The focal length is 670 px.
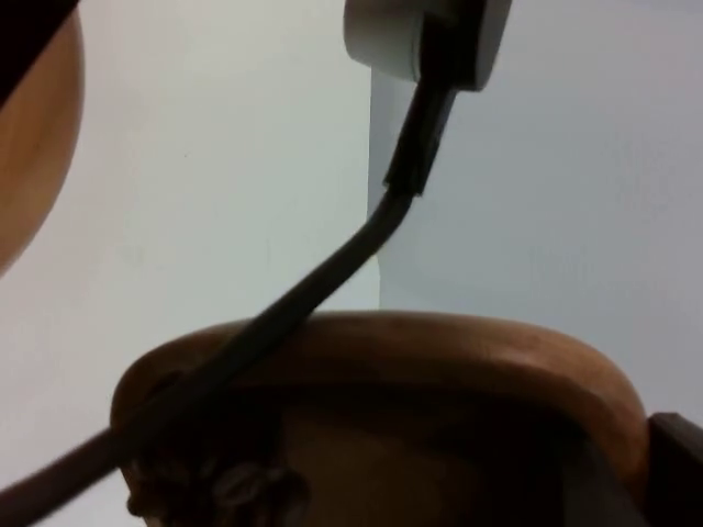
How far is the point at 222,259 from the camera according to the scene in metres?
0.449

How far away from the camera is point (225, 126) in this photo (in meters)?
0.419

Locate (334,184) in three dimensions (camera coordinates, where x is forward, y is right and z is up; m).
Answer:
(0.553, -0.013, 0.081)

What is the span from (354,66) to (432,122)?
16.88 inches

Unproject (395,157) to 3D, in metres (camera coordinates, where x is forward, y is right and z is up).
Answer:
(0.132, 0.009, 0.025)

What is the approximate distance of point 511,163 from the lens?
21.75 inches

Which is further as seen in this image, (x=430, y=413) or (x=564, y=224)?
(x=564, y=224)

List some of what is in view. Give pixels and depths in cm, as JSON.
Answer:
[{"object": "wooden cup", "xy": [438, 362], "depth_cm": 10.4}]

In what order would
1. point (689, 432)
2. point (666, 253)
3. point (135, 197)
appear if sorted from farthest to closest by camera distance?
point (666, 253) → point (135, 197) → point (689, 432)

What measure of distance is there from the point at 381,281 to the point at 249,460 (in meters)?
0.559

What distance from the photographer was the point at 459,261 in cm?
61.7

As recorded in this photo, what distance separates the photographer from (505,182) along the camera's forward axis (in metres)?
0.561

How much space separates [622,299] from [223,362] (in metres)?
0.499

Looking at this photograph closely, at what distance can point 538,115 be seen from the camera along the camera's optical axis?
1.721 ft

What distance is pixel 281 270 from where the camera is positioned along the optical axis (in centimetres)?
51.4

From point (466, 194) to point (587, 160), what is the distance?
0.351 feet

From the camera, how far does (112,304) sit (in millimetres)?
375

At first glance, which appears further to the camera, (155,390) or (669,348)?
(669,348)
